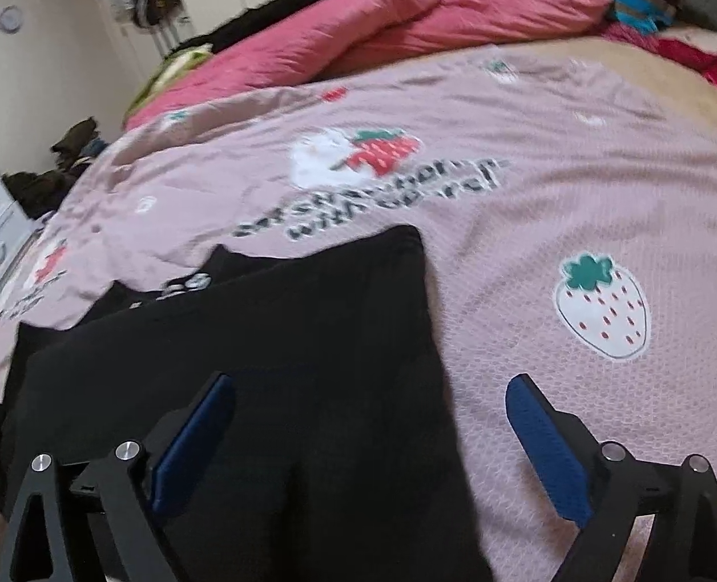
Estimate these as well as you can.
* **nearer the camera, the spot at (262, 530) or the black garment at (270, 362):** The spot at (262, 530)
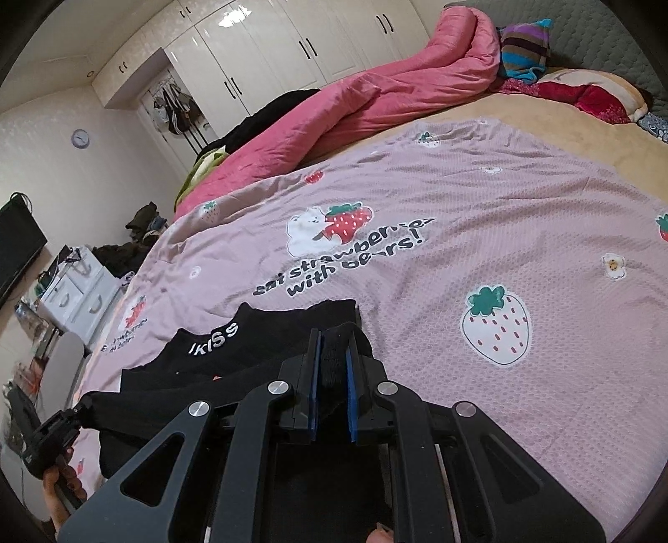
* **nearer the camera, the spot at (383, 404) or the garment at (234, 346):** The spot at (383, 404)
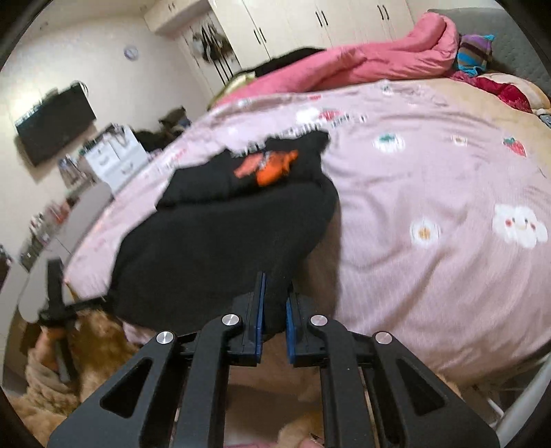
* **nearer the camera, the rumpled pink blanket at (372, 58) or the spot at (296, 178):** The spot at (296, 178)
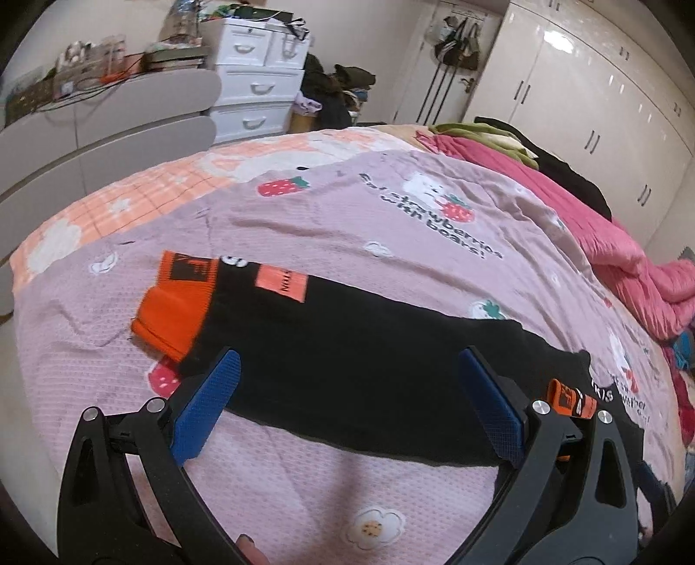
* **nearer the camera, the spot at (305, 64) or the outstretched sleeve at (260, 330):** The outstretched sleeve at (260, 330)
